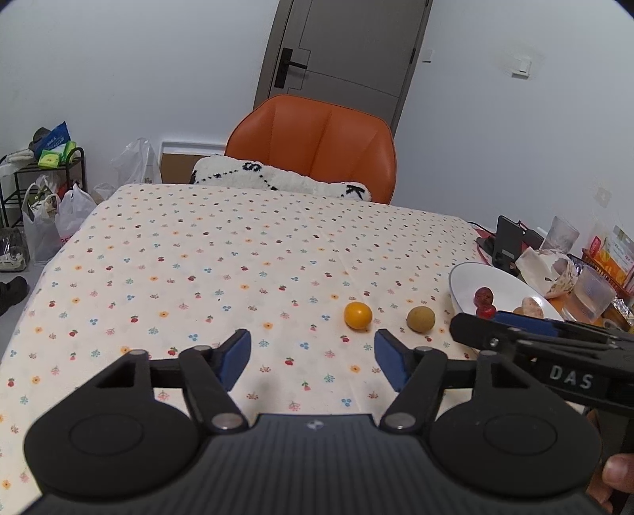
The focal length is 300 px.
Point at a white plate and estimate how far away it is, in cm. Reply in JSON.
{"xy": [467, 277], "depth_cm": 33.5}
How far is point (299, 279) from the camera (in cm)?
30.3
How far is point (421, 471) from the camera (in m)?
0.04
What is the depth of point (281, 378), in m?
0.20
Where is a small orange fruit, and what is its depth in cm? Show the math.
Pixel: (357, 313)
Edge pixels: (344, 315), (372, 315)
Span in the image = 372 − 344 = 28 px
Actual span ≈ 2.5 cm
Depth = focal length × actual span / span in the image = 300 × 2.5 / 28 = 26.8 cm
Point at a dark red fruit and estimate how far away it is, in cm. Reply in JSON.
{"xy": [483, 297], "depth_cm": 31.4}
